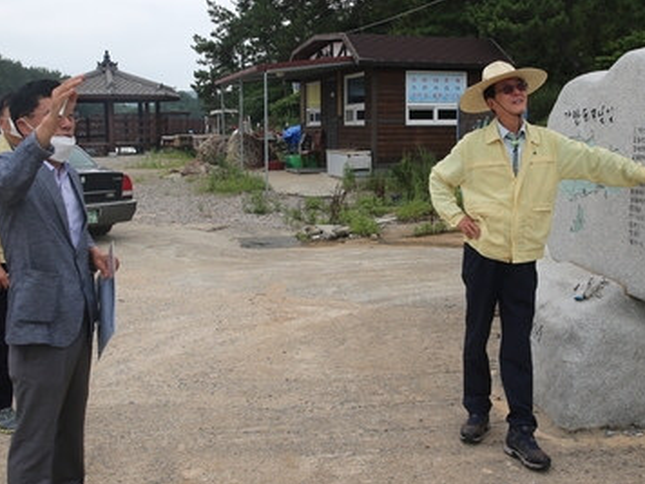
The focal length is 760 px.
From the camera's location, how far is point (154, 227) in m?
12.0

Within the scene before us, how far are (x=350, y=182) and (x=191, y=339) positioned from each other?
32.6ft

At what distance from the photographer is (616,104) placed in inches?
156

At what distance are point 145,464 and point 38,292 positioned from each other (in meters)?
1.28

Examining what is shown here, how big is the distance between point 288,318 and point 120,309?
1.50 meters

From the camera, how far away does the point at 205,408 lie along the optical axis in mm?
4323

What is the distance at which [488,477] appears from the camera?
3.40m

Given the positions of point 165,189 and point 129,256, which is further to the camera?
point 165,189

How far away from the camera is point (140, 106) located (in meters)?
36.1

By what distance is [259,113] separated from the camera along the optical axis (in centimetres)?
3686

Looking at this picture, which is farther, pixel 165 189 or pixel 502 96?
pixel 165 189

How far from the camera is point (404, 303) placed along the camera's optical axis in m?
6.67

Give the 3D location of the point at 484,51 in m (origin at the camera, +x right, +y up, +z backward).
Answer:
(4.18, 4.90, -19.13)

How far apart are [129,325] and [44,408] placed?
343cm

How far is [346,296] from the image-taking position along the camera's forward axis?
701cm

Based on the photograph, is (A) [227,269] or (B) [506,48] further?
(B) [506,48]

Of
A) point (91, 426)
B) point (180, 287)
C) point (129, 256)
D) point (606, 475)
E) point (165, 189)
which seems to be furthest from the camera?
point (165, 189)

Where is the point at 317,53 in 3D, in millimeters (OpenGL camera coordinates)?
(-124, 5231, -20767)

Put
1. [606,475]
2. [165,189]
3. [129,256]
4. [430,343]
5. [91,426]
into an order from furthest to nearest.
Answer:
[165,189], [129,256], [430,343], [91,426], [606,475]

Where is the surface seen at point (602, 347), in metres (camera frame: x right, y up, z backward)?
(1.42, -0.53, -3.81)

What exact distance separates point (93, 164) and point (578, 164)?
28.3 ft

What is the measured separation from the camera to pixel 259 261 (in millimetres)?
9006

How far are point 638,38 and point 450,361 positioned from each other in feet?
46.6
